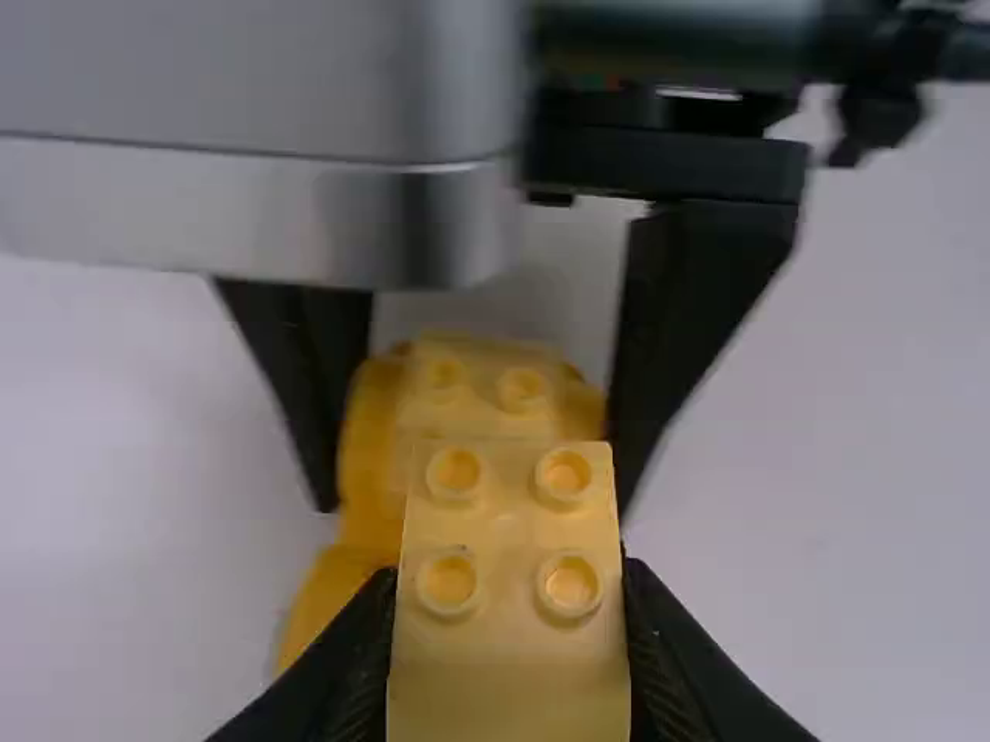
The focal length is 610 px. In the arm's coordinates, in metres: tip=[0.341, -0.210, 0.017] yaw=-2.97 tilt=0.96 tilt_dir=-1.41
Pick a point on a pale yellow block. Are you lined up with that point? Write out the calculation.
Pale yellow block: at (508, 673)
Spot straight below the gripper: (511, 595)
Offset right in the image ≈ -0.001 m
Offset up in the image ≈ -0.012 m
Image right, in the arm's axes = (cos(yaw), sin(yaw)) = (cos(-2.97), sin(-2.97)) = (-0.985, -0.171)
Image up, in the arm's axes = (-sin(yaw), cos(yaw)) = (0.171, -0.985)
Move = offset right × image right + offset up × image up = -0.001 × (-0.985, -0.171) + (-0.012) × (0.171, -0.985) = (-0.001, 0.012) m
New position = tip + move = (0.341, -0.210) + (-0.001, 0.012) = (0.340, -0.198) m
Length of the move = √((-0.001)² + 0.012²) = 0.012 m
Lined up (within 0.02 m)? 0.012 < 0.02, so yes
